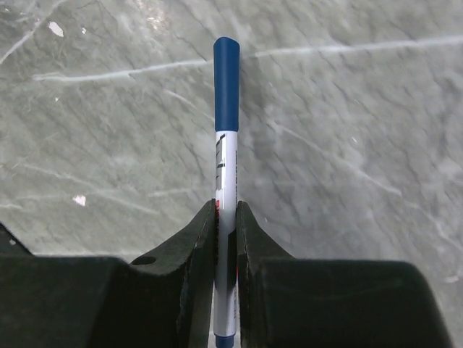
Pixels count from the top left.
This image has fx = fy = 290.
the blue marker cap near (226, 47) longest visible dimension:
41 millimeters
the blue marker cap near (226, 47) grasp width:
11 millimeters
depth reading for the blue marker cap near (226, 47):
125 millimeters
